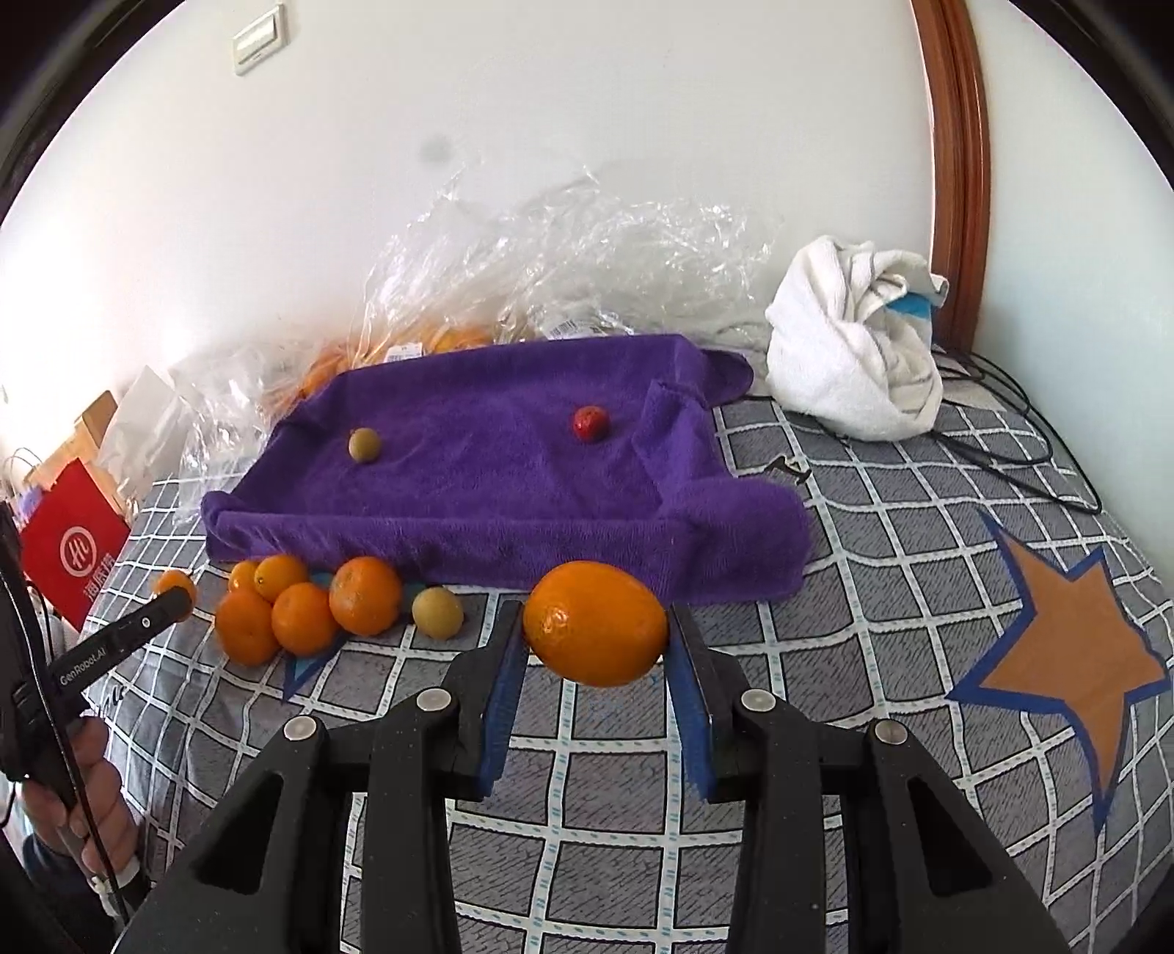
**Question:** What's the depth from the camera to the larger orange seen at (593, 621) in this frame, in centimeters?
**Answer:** About 10.3 centimeters

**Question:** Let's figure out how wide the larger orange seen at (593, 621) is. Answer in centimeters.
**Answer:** About 3.5 centimeters

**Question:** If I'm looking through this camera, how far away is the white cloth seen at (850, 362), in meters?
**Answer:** About 0.233 meters

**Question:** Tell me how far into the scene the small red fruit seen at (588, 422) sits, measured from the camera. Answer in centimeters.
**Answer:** About 28.5 centimeters

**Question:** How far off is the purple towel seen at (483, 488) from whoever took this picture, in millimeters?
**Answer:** About 273 millimeters

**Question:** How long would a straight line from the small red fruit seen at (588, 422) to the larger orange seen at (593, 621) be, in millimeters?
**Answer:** About 198 millimeters

